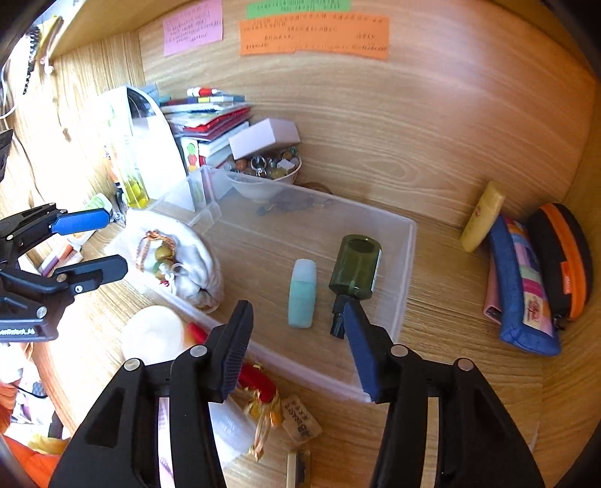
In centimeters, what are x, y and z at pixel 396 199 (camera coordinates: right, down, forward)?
(14.9, -7.5, 32.1)

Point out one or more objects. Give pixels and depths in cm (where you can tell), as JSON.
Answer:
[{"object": "orange cord", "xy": [154, 235]}, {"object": "small teal bottle", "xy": [302, 293], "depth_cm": 21.6}, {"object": "dark green spray bottle", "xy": [357, 270], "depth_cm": 20.2}, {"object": "round cream tub", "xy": [154, 334], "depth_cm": 13.2}, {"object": "clear plastic bin", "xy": [407, 263]}]

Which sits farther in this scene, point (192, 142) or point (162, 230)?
point (192, 142)

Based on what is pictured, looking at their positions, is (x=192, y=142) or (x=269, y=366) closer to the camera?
(x=269, y=366)

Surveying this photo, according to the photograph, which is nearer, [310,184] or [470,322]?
[470,322]

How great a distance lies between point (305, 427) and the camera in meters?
0.138

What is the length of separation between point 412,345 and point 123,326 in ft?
1.003

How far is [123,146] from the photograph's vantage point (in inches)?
10.42

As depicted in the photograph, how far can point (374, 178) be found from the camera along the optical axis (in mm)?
315

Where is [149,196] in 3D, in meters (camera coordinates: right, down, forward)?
(-0.271, -0.097, 0.357)

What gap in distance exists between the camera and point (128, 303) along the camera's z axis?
217 mm

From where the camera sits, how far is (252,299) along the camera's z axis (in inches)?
8.95

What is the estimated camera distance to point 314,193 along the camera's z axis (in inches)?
8.79

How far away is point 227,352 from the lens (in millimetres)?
75

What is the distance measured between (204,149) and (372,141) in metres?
0.225

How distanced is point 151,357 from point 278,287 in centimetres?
14.4

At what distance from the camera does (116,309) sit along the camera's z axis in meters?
0.210

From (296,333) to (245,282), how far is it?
7.9 cm
